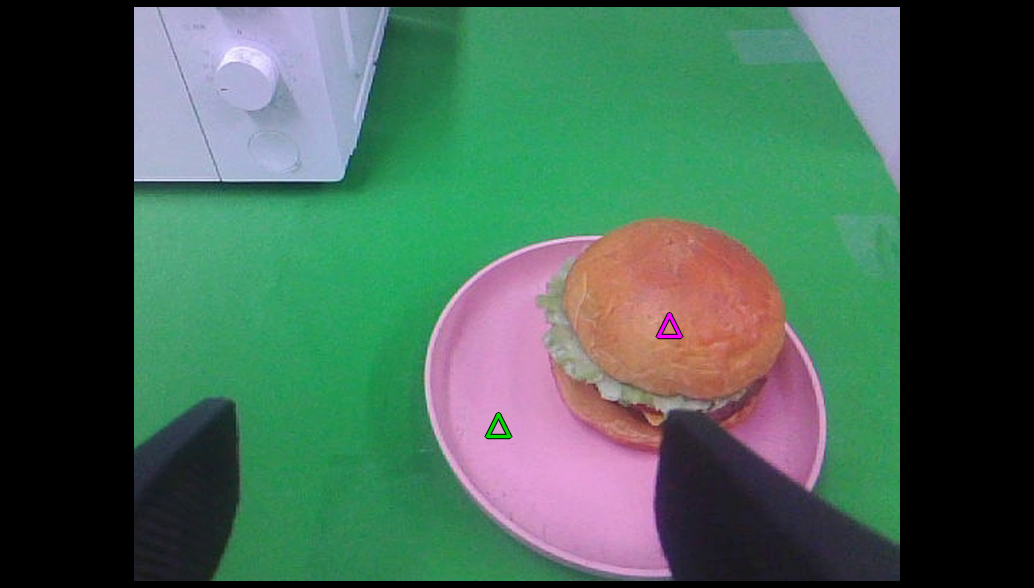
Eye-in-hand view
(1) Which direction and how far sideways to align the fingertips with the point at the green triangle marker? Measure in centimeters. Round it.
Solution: right by 3
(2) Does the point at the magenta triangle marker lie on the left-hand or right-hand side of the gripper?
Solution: right
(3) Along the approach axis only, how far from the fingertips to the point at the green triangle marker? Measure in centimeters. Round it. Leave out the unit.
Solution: 23
